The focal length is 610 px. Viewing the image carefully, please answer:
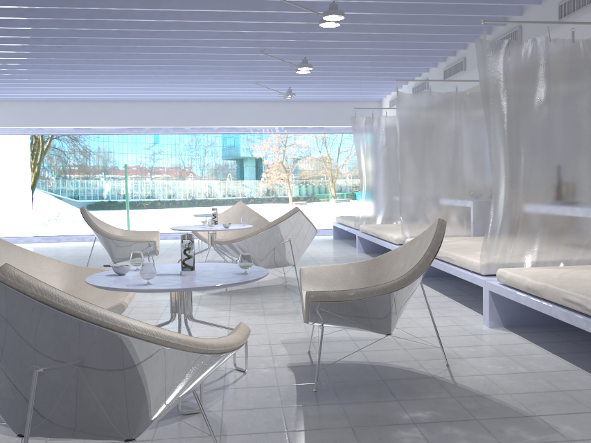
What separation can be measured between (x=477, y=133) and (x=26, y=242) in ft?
26.6

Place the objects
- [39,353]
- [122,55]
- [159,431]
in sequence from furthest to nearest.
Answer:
[122,55] > [159,431] > [39,353]

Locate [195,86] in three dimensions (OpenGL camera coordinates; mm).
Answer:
(-1525, 2073, -9404)

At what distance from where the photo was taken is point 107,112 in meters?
10.7

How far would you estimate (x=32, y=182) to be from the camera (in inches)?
487

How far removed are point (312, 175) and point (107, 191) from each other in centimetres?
417

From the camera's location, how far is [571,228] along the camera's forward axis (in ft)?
13.2

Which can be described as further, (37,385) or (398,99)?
(398,99)

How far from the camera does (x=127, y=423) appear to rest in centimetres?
175

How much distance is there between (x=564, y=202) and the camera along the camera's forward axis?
400cm

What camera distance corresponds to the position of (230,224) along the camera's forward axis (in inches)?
234

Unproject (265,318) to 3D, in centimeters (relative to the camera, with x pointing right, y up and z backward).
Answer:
(-21, -68, -438)

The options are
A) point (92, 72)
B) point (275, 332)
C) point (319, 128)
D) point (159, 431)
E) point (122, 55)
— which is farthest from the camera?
point (319, 128)

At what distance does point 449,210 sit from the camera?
6.20 meters

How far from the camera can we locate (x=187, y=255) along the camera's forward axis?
2816 millimetres

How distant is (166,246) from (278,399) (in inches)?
293

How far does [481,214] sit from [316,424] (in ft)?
14.1

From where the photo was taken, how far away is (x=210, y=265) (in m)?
3.16

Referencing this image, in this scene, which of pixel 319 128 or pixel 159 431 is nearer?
pixel 159 431

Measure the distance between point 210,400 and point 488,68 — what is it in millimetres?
2673

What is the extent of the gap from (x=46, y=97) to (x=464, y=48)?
7164 millimetres

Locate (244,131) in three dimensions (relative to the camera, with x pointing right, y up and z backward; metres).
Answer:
(-0.91, 1.62, -11.06)

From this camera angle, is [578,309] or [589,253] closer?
[578,309]
